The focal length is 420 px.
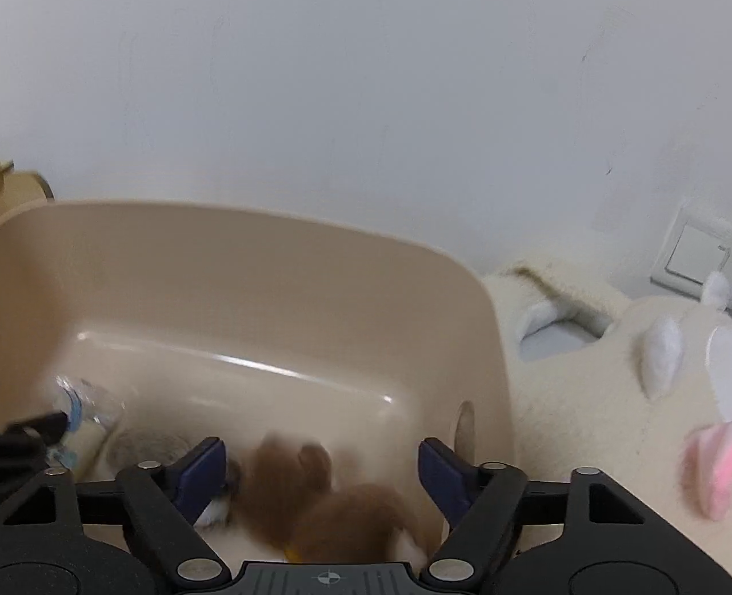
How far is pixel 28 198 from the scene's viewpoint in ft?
0.984

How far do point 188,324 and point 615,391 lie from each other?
0.257 m

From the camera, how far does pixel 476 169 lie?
1.138ft

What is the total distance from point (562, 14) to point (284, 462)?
1.277ft

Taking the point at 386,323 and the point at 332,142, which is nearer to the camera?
the point at 386,323

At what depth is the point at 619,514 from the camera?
6.9 centimetres

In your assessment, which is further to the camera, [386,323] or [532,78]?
[532,78]

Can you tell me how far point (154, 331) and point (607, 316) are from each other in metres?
0.306

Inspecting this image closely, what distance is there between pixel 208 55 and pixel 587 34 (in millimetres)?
311

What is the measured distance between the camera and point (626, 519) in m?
0.066

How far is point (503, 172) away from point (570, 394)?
0.725ft

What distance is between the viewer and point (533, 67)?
0.958 feet

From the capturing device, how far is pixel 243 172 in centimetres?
36.1

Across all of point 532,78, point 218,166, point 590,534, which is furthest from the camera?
point 218,166

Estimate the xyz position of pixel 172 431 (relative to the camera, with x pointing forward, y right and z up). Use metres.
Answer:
(0.237, -0.119, -0.081)

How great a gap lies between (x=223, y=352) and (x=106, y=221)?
0.385ft

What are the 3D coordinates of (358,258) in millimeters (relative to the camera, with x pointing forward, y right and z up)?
(224, -4, 20)

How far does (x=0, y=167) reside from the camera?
0.294 m

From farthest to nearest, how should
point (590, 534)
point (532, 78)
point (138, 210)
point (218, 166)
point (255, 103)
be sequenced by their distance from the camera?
1. point (218, 166)
2. point (255, 103)
3. point (532, 78)
4. point (138, 210)
5. point (590, 534)

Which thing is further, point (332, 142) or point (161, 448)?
point (332, 142)

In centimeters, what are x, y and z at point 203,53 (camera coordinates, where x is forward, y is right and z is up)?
(30.0, -12.9, 21.0)

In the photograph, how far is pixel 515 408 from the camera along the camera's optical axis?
15.0 cm

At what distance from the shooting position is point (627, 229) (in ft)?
1.175
